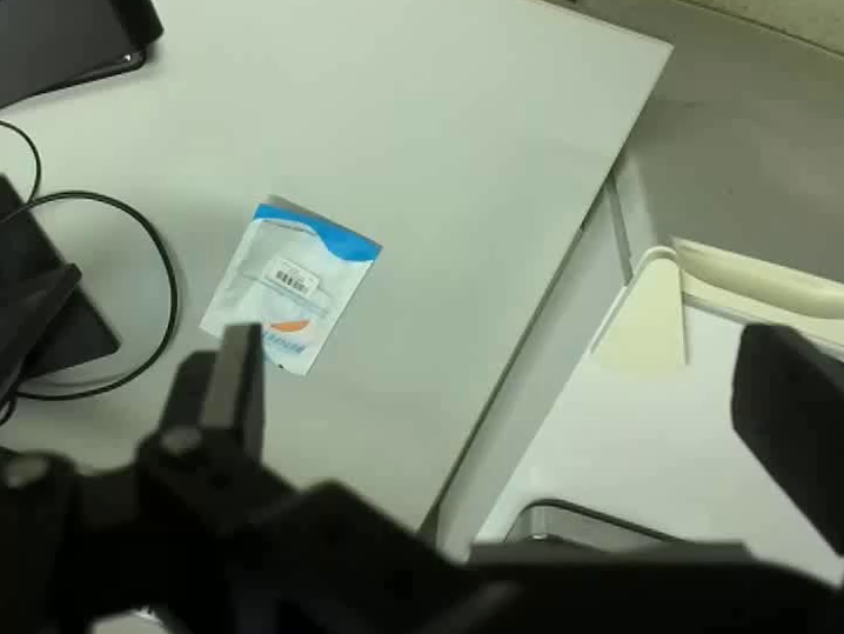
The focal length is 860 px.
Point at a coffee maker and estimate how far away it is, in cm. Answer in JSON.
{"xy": [580, 520], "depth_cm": 82.0}
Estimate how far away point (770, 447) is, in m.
0.149
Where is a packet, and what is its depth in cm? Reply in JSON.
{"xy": [293, 289], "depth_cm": 93.6}
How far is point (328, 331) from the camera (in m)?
0.957
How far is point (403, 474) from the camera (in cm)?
105.7
